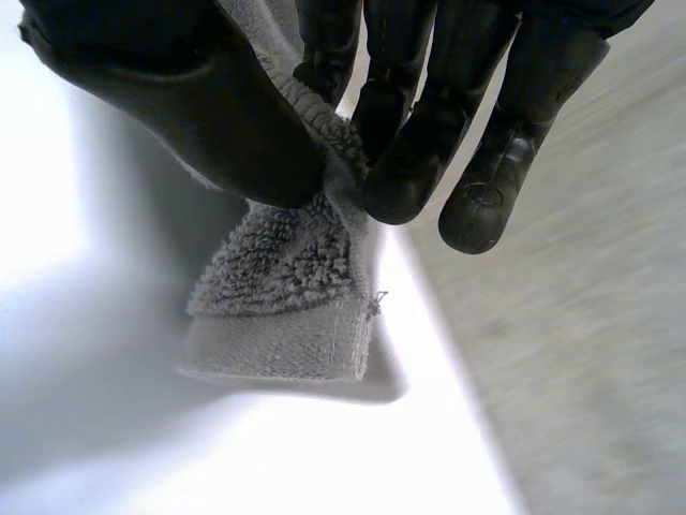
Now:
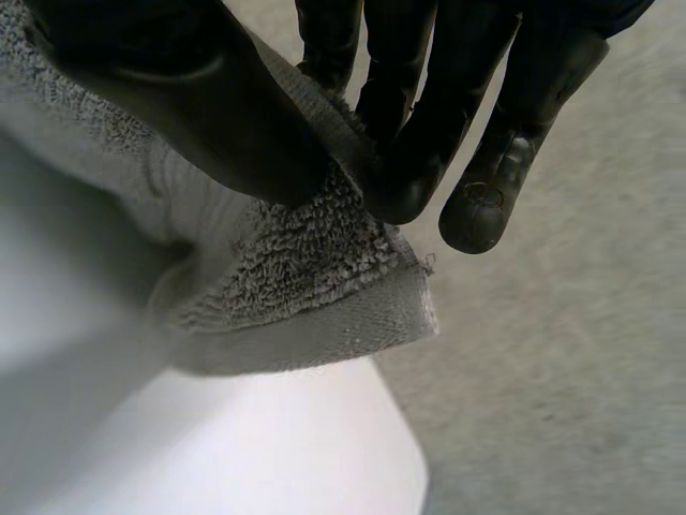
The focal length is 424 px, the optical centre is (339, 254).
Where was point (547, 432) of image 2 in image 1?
out of view
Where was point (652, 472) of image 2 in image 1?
out of view
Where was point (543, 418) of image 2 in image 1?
out of view
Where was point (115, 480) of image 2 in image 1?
out of view
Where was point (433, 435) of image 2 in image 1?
out of view
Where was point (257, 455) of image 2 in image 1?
out of view
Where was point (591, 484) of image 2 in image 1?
out of view
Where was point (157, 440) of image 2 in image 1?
out of view
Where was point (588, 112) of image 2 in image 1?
out of view
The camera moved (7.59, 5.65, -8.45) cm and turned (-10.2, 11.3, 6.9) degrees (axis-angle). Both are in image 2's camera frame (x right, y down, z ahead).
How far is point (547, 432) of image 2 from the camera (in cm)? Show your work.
Same point in image 1: out of view, so can't triangulate
Depth ~ 63.9 cm
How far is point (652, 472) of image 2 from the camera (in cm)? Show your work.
Same point in image 1: out of view, so can't triangulate
Depth ~ 59.8 cm
